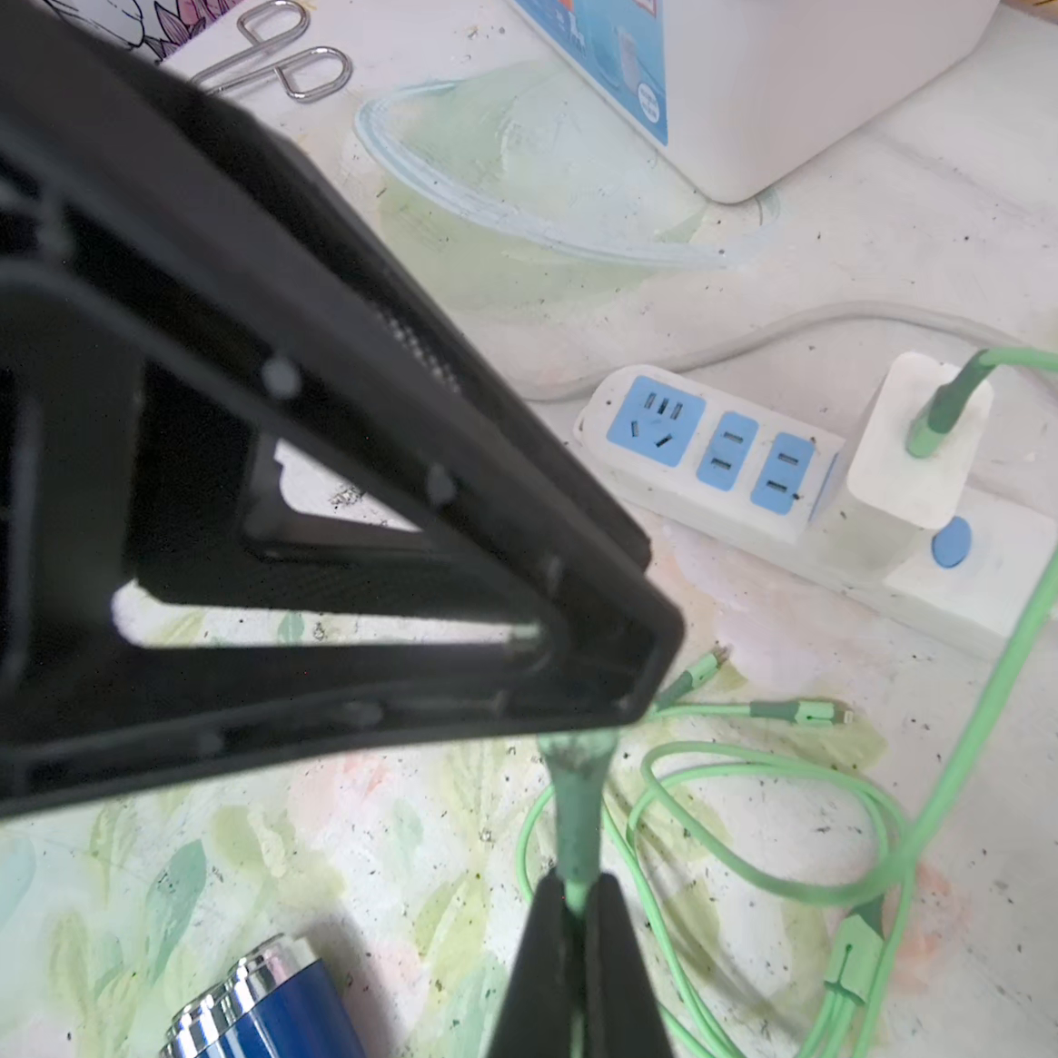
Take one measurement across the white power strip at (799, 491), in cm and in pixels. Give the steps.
Real span ~ 18.4 cm
Endpoints: (591, 398), (1029, 594)
Span in pixels = sqrt((1029 - 591)**2 + (594 - 398)**2) = 480 px
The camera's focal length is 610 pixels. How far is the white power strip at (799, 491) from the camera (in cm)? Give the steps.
Depth = focal length * real span / span in pixels = 610 * 18.4 / 480 = 23.4 cm
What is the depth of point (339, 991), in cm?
23.2
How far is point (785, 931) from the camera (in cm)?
22.3
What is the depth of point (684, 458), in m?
0.26
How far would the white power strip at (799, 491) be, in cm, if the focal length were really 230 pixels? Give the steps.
Depth = focal length * real span / span in pixels = 230 * 18.4 / 480 = 8.8 cm
